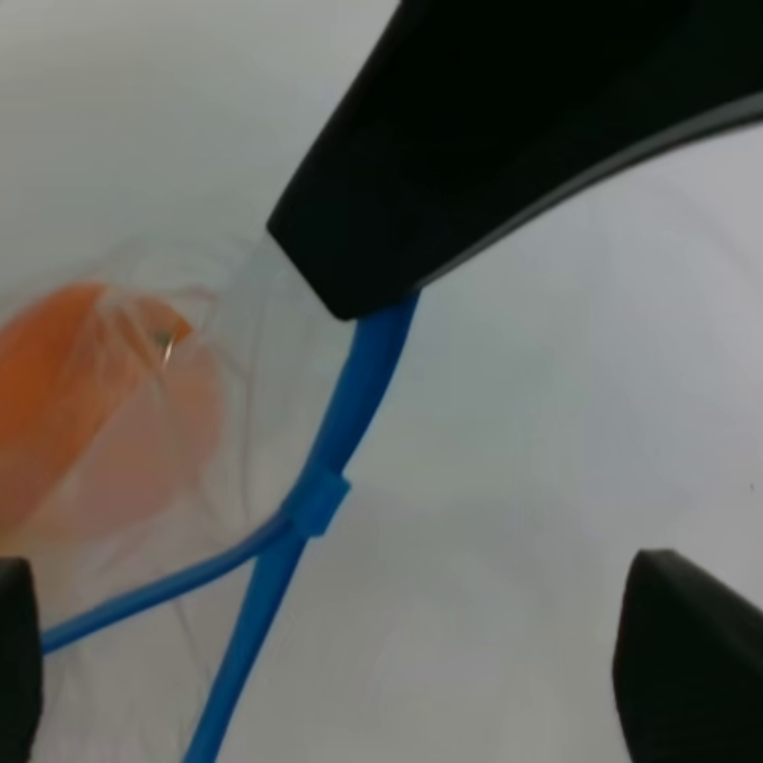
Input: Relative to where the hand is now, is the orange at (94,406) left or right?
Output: left
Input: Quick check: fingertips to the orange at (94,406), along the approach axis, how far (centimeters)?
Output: 22.6
